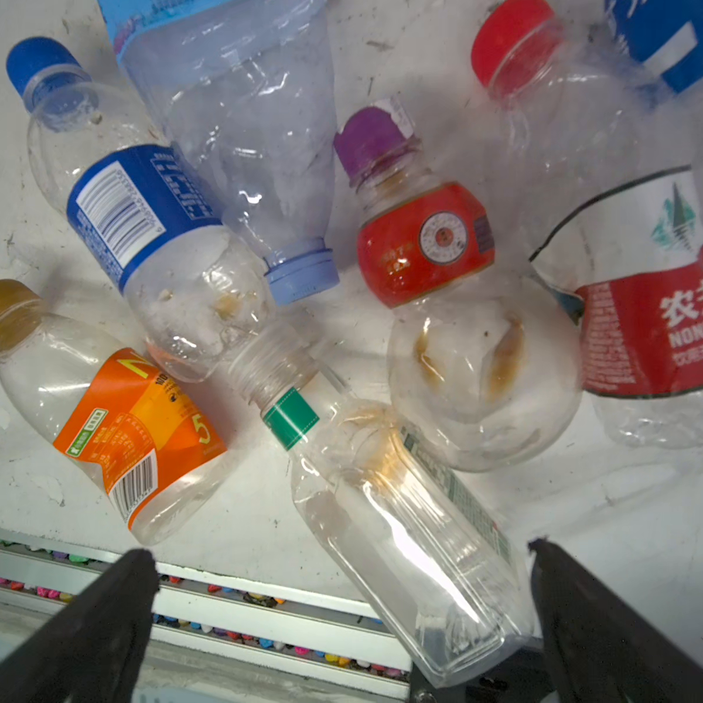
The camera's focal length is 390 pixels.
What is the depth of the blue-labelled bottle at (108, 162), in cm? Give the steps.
True span ≈ 15.8 cm
Edge pixels: (25, 39), (235, 349)
Span in pixels = √((235 - 25)² + (349 - 39)²) = 374 px
Distance from the camera = focal length × true span / span in pixels = 390 × 15.8 / 374 = 16.5 cm
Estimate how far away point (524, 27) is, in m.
0.15
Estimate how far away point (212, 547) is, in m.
0.25
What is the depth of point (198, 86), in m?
0.16
